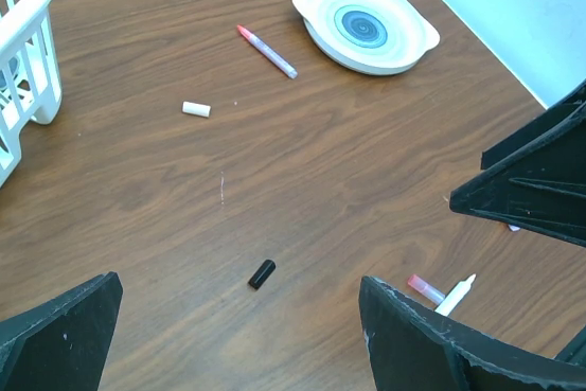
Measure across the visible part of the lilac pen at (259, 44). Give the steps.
Actual span ≈ 10.7 cm
Edge pixels: (237, 25), (296, 76)
Span in pixels = √((296 − 237)² + (76 − 25)²) = 78 px
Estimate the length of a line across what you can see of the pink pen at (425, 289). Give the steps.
Actual span ≈ 4.2 cm
Edge pixels: (409, 277), (442, 301)
Span in pixels = √((442 − 409)² + (301 − 277)²) = 41 px
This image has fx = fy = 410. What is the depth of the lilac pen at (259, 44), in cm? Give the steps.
Distance from the camera = focal length × actual span ÷ span in pixels = 410 × 10.7 ÷ 78 = 56.2 cm
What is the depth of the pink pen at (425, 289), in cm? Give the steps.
Distance from the camera = focal length × actual span ÷ span in pixels = 410 × 4.2 ÷ 41 = 42.0 cm
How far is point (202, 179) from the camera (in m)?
0.441
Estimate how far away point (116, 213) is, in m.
0.404
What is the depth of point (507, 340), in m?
0.439
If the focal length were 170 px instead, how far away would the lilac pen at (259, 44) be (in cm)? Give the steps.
Distance from the camera = focal length × actual span ÷ span in pixels = 170 × 10.7 ÷ 78 = 23.3 cm
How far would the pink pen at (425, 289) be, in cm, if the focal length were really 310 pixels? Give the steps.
Distance from the camera = focal length × actual span ÷ span in pixels = 310 × 4.2 ÷ 41 = 31.8 cm
